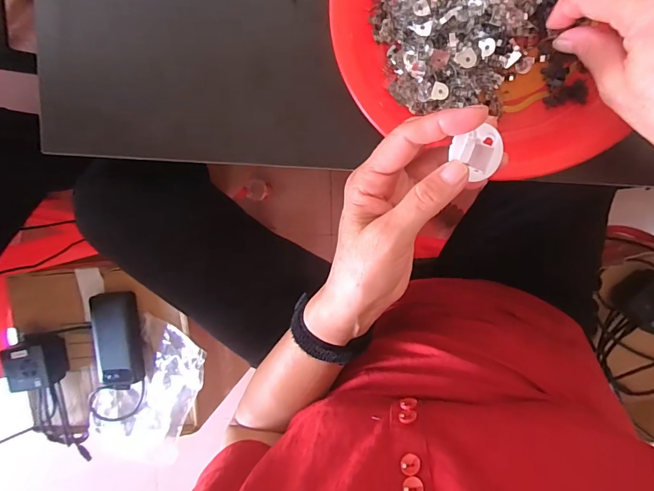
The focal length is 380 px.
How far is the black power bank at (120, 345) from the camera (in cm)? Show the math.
Edges: (111, 291), (123, 389)
Actual span: about 16.1 cm
Span in the image = sqrt((123 - 111)^2 + (389 - 291)^2) = 99 px
Depth = focal length * actual span / span in the image = 380 * 16.1 / 99 = 61.8 cm
